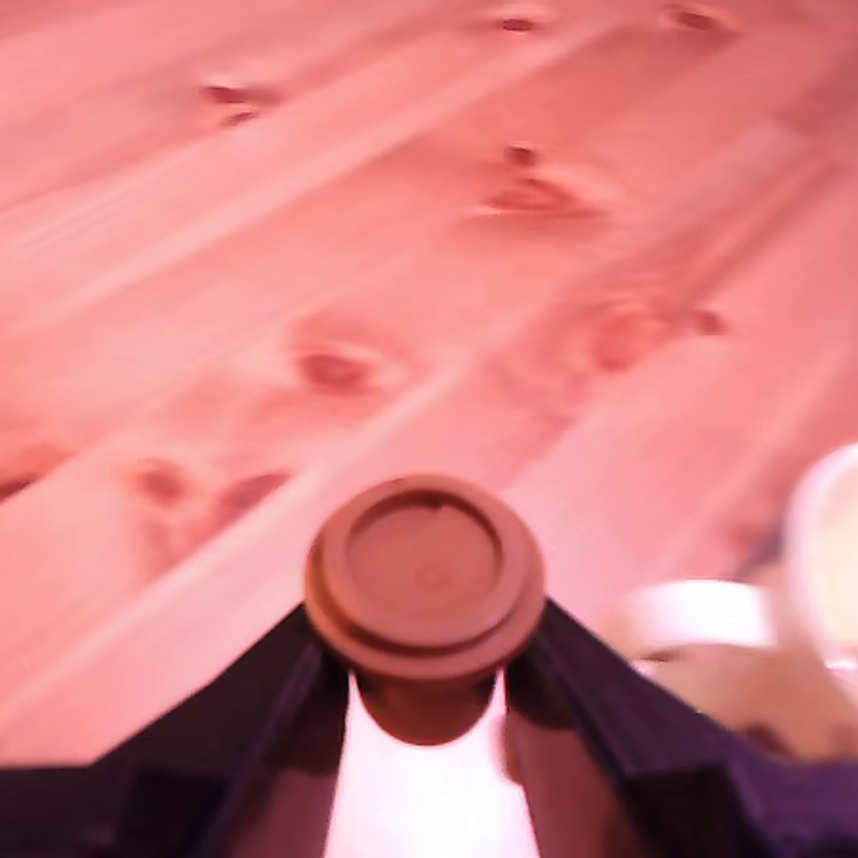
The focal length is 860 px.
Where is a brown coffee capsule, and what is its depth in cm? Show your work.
Location: (424, 584)
Edge pixels: (304, 579), (544, 579)
Apparent size = 544 - 304 = 240 px
True size ~ 2.9 cm
Depth = focal length * true size / apparent size = 860 * 2.9 / 240 = 10.4 cm
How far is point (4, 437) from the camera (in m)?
0.250
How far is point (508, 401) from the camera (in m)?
0.290
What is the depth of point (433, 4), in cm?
43.1
